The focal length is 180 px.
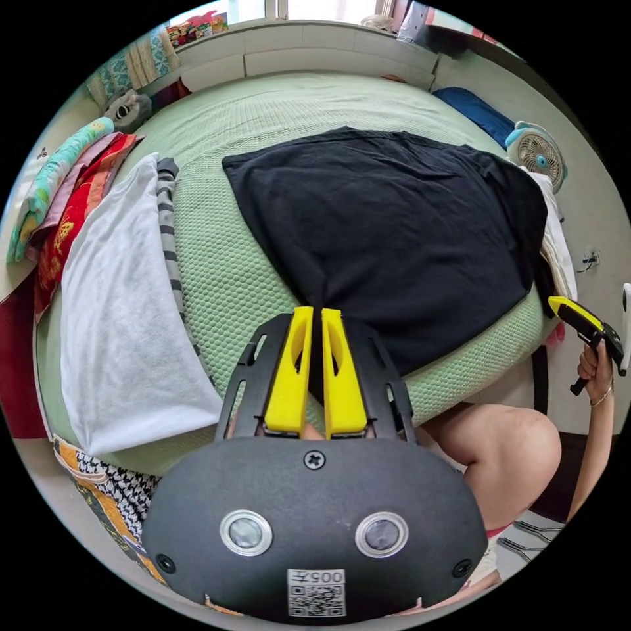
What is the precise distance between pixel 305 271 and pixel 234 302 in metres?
0.077

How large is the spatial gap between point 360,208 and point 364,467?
9.50 inches

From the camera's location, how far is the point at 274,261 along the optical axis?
177 millimetres

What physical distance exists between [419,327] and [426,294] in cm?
4.0

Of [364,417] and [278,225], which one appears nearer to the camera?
[364,417]

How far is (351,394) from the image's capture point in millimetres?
73

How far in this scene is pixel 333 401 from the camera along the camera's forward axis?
2.78 inches

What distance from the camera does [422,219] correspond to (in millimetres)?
203

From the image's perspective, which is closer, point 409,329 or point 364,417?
point 364,417

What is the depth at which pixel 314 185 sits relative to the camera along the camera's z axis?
198mm

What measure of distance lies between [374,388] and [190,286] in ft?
0.640

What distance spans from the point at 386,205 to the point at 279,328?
210 mm

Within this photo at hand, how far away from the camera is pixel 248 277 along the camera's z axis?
0.568ft

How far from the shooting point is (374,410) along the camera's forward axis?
6.7cm

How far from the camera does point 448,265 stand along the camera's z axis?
19.6 cm

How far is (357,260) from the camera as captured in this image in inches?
7.54

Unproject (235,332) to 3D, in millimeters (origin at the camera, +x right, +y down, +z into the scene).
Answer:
(-80, 12, 168)

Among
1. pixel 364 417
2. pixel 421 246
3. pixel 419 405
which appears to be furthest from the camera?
pixel 421 246

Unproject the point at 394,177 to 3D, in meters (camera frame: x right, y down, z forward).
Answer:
(0.106, -0.198, 0.199)

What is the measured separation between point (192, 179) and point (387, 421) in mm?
345

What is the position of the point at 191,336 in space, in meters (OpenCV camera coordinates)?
(-0.123, 0.016, 0.153)

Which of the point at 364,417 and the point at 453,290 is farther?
the point at 453,290

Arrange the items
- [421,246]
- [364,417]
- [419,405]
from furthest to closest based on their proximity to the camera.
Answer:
[421,246], [419,405], [364,417]
